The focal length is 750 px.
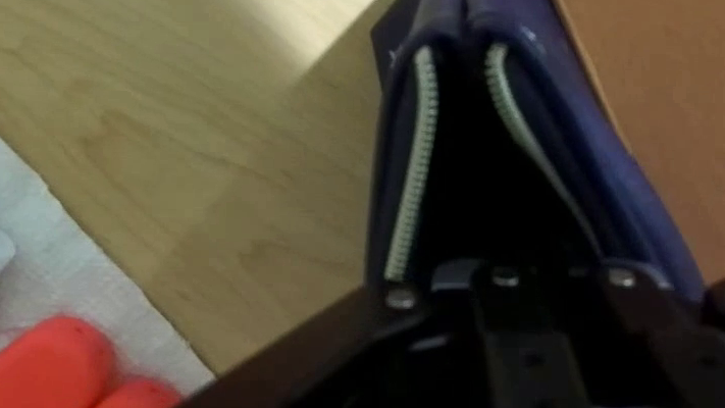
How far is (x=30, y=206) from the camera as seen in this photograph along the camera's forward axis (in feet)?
0.86

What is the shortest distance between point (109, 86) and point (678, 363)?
0.21m

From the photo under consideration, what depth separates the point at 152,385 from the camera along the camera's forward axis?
10.40 inches

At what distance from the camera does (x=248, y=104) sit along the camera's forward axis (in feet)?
0.83

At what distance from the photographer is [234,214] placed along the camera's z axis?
0.26 m

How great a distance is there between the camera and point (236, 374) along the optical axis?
0.348 ft

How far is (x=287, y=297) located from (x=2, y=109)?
0.12m

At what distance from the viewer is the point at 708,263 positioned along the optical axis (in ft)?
0.69

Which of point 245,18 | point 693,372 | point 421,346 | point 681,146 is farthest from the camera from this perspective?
point 245,18

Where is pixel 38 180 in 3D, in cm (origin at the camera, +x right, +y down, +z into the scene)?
(-11.1, -0.8, 26.1)

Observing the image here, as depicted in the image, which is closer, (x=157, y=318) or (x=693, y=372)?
(x=693, y=372)

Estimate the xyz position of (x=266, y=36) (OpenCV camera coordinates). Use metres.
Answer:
(-0.032, -0.056, 0.249)

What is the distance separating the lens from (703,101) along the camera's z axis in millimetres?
195

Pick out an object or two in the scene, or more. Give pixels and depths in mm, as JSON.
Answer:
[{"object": "tan case", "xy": [694, 55], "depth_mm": 193}]

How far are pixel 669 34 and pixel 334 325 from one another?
13.3 centimetres

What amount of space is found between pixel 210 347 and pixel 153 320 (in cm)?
2.2

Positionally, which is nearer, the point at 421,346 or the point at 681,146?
the point at 421,346

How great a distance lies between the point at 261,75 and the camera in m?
0.25
